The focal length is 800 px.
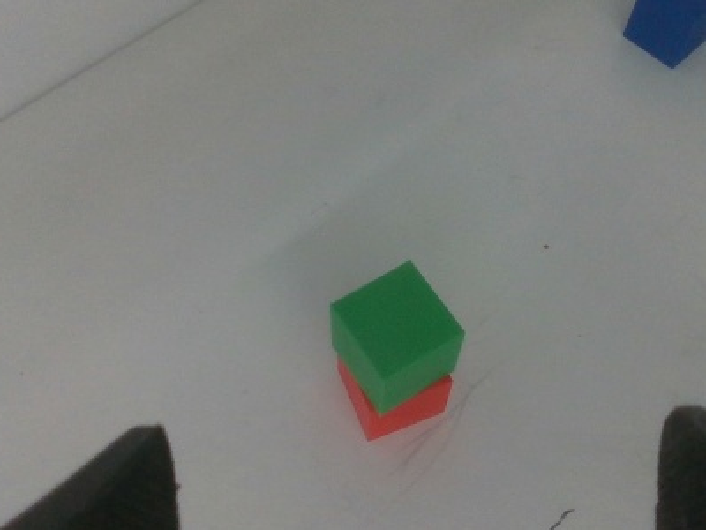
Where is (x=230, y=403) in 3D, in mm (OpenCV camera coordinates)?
(-77, 87, 505)

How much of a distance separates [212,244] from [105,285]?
0.08 meters

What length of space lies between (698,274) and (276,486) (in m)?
0.31

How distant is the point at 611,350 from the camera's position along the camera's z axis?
510mm

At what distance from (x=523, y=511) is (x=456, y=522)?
0.131 feet

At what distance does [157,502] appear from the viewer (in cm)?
11.2

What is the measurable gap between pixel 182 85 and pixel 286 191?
5.21 inches

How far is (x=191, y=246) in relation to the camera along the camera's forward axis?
1.871 ft

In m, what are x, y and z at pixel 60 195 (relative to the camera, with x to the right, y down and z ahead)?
(-0.210, -0.050, 0.591)

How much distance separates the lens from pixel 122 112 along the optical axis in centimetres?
62.8

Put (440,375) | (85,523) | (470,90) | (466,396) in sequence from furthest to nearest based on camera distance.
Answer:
(470,90), (466,396), (440,375), (85,523)

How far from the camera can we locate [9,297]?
0.55m

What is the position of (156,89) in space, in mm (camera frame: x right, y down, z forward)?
(-154, -138, 641)

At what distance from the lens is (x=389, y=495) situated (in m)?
0.47

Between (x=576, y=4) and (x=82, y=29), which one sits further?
(x=576, y=4)

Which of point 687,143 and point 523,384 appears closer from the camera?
point 523,384

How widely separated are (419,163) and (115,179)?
224 millimetres

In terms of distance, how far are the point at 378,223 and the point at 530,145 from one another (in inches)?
5.30

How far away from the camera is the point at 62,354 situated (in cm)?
52.9

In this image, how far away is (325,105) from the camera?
0.64m

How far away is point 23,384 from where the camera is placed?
0.52 meters

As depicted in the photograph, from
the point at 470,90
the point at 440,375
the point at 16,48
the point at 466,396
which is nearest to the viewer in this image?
the point at 440,375

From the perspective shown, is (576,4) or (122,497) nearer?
(122,497)
